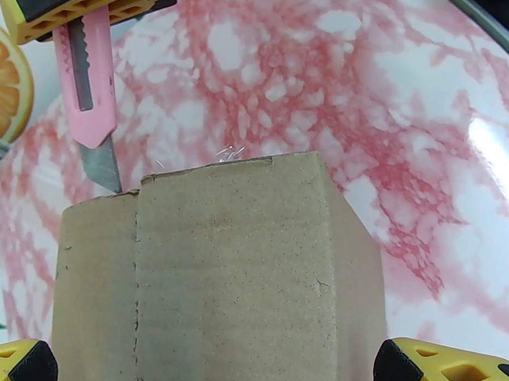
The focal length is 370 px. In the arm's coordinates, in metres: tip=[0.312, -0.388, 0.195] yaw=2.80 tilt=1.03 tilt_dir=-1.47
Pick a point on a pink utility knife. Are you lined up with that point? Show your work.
Pink utility knife: at (82, 41)
Spot straight below the gripper: (347, 332)
Gap right in the picture ≈ -0.041 m
Gap up in the picture ≈ 0.117 m
Picture right, in the arm's axes = (cos(yaw), sin(yaw)) = (cos(2.80), sin(2.80)) = (-0.942, 0.335)
Picture up, in the arm's axes = (-sin(yaw), cos(yaw)) = (-0.335, -0.942)
Move = gap right · picture right + gap up · picture up = -0.041 · (-0.942, 0.335) + 0.117 · (-0.335, -0.942) = (-0.001, -0.124) m
New position = tip + move = (0.312, -0.388) + (-0.001, -0.124) = (0.311, -0.512) m
Length of the move = √((-0.001)² + (-0.124)²) = 0.124 m
Lined up (within 0.02 m)? 0.124 ≥ 0.02, so no
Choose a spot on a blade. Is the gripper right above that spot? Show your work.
Blade: at (99, 162)
Spot straight below the gripper: (347, 332)
Gap right in the picture ≈ -0.058 m
Gap up in the picture ≈ 0.078 m
Picture right, in the arm's axes = (cos(yaw), sin(yaw)) = (cos(2.80), sin(2.80)) = (-0.942, 0.335)
Picture up, in the arm's axes = (-sin(yaw), cos(yaw)) = (-0.335, -0.942)
Move = gap right · picture right + gap up · picture up = -0.058 · (-0.942, 0.335) + 0.078 · (-0.335, -0.942) = (0.029, -0.093) m
New position = tip + move = (0.312, -0.388) + (0.029, -0.093) = (0.341, -0.481) m
Length of the move = √(0.029² + (-0.093)²) = 0.097 m
Lined up (within 0.02 m)? 0.097 ≥ 0.02, so no
